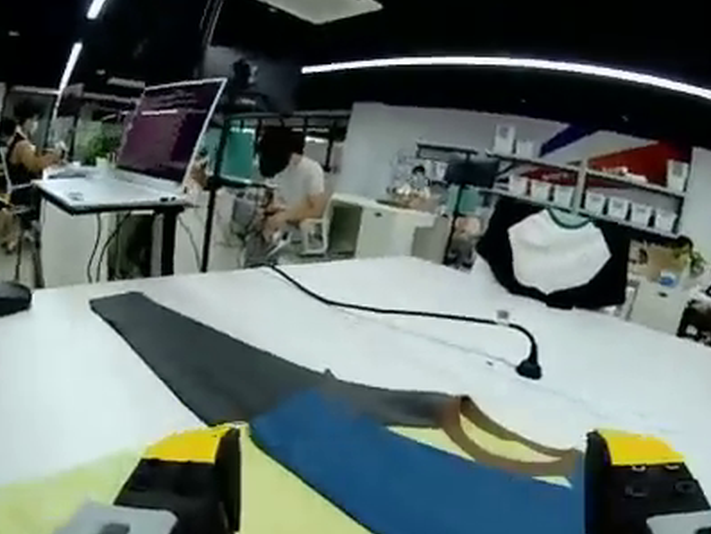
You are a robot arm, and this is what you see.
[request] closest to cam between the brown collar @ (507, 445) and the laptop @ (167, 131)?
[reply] the brown collar
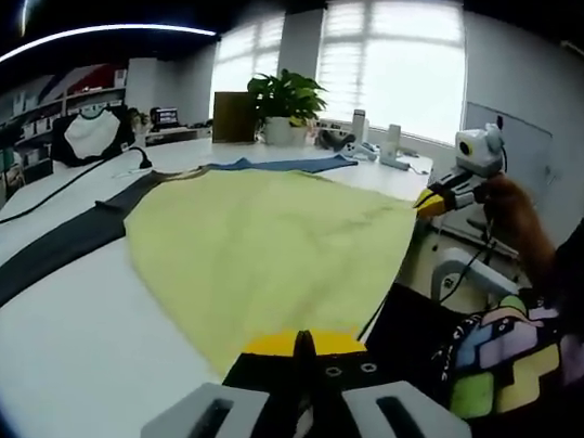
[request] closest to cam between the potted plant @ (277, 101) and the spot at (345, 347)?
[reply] the spot at (345, 347)
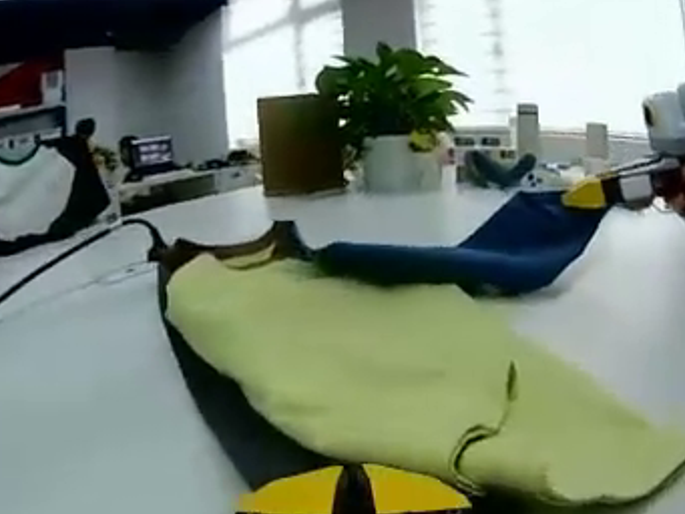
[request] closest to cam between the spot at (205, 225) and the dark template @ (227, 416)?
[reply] the dark template @ (227, 416)
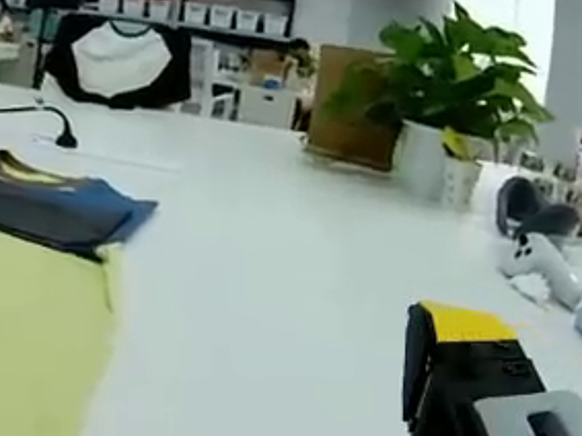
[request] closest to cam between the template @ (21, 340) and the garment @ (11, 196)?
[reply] the template
